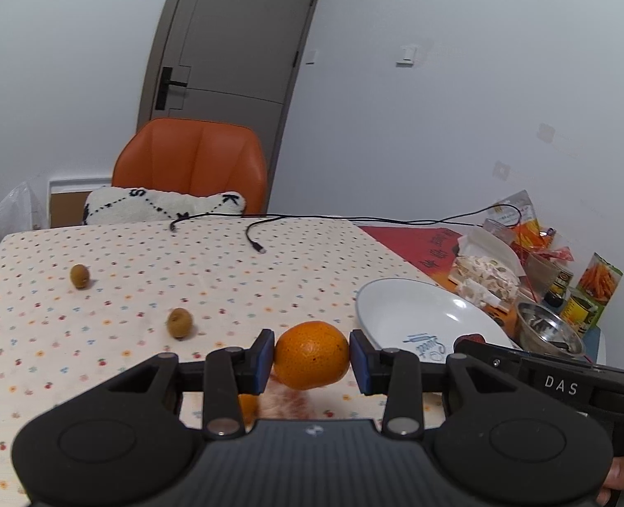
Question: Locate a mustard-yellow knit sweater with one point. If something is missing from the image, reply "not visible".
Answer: not visible

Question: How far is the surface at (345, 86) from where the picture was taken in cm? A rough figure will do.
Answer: 137 cm from the camera.

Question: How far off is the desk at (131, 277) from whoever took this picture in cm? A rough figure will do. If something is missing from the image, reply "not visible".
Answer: Depth: 33 cm.

